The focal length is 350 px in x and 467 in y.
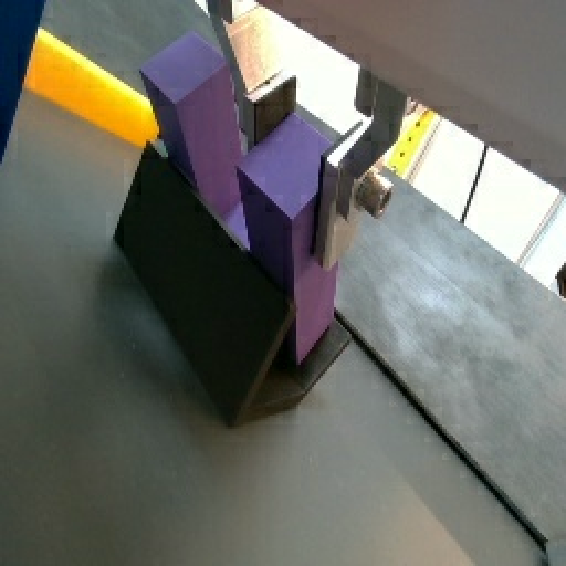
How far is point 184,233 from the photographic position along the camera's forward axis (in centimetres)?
17.1

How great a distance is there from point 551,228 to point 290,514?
1.995m

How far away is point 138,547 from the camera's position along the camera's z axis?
9.1 centimetres

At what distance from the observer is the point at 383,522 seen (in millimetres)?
165

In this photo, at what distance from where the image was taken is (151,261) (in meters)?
0.184

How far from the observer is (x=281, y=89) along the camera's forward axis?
0.422 ft

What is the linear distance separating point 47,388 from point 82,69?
0.993 feet

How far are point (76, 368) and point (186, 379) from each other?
0.046 m

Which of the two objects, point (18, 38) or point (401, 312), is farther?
point (401, 312)

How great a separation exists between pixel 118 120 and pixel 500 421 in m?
0.438

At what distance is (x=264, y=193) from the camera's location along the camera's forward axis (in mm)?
120

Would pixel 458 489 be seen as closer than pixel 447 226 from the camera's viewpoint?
Yes

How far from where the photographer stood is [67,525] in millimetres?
85

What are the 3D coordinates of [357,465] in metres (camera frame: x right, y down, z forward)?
(0.044, 0.073, 0.188)

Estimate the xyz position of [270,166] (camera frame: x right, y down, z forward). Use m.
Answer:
(-0.002, -0.032, 0.124)

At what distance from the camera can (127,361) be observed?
0.455 feet

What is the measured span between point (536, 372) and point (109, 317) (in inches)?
14.76

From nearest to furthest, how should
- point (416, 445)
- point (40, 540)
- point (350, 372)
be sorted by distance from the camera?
1. point (40, 540)
2. point (416, 445)
3. point (350, 372)

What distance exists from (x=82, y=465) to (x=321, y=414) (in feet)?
0.447

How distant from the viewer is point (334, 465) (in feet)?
0.574

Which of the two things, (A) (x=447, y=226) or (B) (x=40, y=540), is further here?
(A) (x=447, y=226)

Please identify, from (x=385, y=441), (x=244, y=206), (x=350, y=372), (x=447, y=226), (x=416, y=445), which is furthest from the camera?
(x=447, y=226)

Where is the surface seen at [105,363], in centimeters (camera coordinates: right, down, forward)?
(-6.5, 2.2, 13.0)
